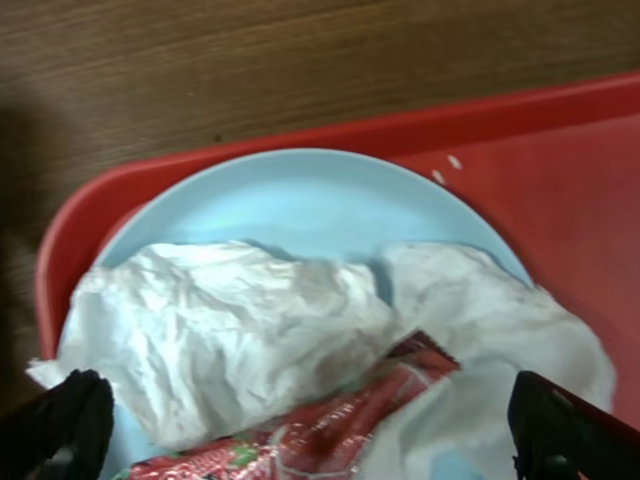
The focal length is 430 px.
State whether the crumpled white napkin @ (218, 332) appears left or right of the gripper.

Left

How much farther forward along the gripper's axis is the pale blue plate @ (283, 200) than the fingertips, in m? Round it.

Approx. 0.09 meters

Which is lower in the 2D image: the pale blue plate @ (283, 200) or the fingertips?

The fingertips

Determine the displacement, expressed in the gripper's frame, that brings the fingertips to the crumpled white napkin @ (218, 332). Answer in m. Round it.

0.03 meters left / 0.03 meters down / 0.06 meters forward

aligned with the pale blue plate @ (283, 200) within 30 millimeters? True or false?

True

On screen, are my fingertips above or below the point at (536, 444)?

Above

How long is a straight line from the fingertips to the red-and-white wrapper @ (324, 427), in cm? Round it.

Approx. 5 centimeters

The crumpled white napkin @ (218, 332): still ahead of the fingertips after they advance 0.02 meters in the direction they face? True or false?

True

